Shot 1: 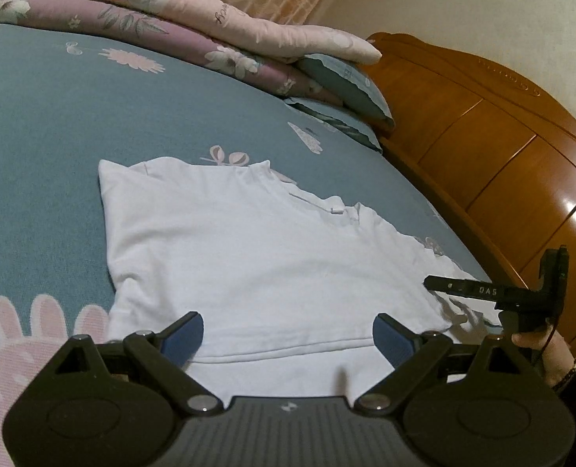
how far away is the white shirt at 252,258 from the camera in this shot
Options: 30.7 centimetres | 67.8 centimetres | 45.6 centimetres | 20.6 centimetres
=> 20.6 centimetres
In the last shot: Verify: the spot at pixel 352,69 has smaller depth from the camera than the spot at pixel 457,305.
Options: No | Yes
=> No
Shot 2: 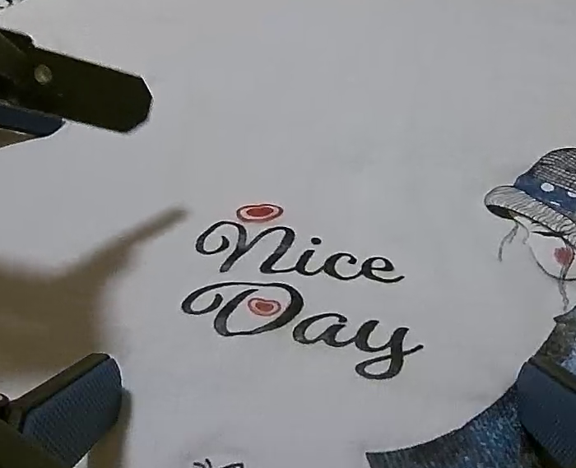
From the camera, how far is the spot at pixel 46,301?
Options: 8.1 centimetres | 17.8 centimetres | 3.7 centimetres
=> 17.8 centimetres
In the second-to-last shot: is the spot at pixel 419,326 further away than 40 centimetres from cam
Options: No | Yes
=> No
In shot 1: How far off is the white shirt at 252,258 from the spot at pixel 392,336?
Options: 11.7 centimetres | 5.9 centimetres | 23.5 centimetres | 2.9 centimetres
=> 11.7 centimetres
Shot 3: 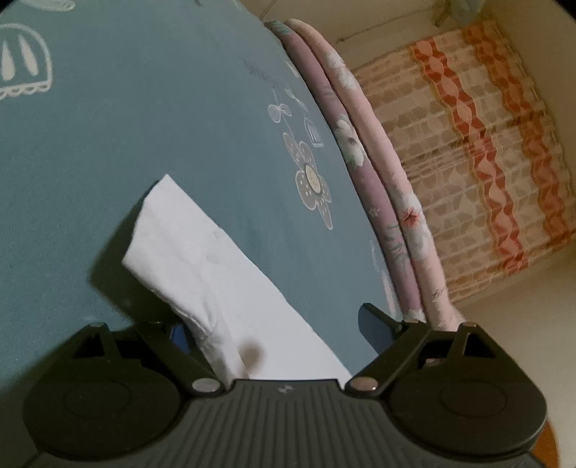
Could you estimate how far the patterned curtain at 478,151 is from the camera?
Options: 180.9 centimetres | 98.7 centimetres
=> 180.9 centimetres
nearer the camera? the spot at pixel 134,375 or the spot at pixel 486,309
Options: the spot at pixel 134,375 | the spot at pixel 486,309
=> the spot at pixel 134,375
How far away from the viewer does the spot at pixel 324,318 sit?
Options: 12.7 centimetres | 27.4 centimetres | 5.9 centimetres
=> 27.4 centimetres
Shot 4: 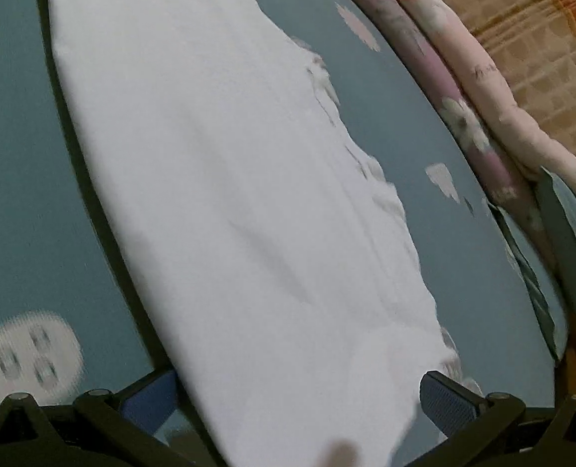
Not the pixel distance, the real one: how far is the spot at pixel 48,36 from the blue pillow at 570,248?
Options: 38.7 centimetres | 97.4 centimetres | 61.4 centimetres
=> 97.4 centimetres
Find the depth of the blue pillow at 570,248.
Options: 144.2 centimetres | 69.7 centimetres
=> 69.7 centimetres
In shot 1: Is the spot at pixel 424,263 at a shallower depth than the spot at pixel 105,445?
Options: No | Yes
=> No
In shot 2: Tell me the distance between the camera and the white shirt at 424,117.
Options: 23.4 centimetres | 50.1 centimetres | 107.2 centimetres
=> 23.4 centimetres
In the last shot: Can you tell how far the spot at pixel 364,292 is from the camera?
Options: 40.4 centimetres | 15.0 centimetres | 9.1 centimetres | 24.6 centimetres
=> 24.6 centimetres
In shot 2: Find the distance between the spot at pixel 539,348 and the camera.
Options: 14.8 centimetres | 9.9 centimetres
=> 14.8 centimetres
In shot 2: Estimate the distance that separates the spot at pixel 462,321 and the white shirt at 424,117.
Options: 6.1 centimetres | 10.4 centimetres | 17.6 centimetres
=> 10.4 centimetres
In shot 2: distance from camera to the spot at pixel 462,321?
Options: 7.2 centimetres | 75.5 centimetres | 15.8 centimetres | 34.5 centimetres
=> 15.8 centimetres
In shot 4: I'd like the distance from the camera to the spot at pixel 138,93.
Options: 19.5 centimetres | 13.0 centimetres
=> 19.5 centimetres
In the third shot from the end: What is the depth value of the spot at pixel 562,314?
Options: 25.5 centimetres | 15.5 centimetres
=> 15.5 centimetres
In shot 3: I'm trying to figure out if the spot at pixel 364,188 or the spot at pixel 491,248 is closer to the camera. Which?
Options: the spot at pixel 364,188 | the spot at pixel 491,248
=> the spot at pixel 364,188
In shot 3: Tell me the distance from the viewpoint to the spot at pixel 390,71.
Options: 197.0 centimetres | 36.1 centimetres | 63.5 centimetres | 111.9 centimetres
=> 197.0 centimetres
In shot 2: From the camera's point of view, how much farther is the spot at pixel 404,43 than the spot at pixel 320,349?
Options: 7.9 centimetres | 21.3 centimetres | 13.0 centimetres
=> 13.0 centimetres
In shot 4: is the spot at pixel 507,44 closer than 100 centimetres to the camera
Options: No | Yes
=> No
